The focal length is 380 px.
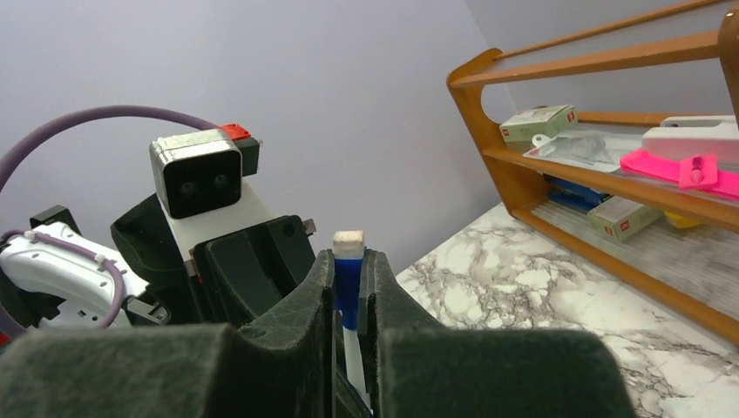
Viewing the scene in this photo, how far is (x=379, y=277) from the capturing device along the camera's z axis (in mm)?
112

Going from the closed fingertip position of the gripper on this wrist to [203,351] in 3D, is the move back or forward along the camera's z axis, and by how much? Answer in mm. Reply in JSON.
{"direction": "back", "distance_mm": 111}

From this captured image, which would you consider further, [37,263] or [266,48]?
[266,48]

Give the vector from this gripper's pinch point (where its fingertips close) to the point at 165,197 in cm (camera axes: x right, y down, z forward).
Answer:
(-10.3, -2.6, 5.0)

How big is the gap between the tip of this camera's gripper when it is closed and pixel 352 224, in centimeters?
65.7

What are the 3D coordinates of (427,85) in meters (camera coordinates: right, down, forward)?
(0.116, -0.265, 0.793)

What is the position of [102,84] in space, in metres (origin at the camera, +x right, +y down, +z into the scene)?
(-0.464, -0.219, 0.641)

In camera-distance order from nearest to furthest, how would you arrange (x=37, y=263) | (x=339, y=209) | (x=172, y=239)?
(x=172, y=239) < (x=37, y=263) < (x=339, y=209)

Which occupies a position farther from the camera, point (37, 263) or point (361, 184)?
point (361, 184)

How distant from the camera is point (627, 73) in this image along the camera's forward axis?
0.543 metres

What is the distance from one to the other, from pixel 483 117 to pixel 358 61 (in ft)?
0.886

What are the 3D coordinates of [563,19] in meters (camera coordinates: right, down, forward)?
(0.303, -0.304, 0.592)

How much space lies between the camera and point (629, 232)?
51.6 centimetres

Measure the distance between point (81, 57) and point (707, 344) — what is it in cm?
93.8

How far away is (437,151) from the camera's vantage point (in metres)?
0.825

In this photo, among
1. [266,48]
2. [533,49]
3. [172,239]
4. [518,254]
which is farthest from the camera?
[266,48]

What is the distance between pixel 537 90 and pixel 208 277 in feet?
2.440

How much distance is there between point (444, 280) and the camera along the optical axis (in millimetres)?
690

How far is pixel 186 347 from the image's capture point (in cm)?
3.6

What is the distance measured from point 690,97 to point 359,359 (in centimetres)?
57.0

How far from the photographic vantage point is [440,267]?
737mm

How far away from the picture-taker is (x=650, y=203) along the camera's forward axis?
336 millimetres

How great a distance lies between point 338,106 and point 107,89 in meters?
0.404

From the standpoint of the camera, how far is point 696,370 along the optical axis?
1.134ft

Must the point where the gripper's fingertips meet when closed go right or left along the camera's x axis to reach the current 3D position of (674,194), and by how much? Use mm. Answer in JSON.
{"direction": "right", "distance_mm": 269}

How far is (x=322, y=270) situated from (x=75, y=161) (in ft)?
2.426

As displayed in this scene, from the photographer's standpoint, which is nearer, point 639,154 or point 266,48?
point 639,154
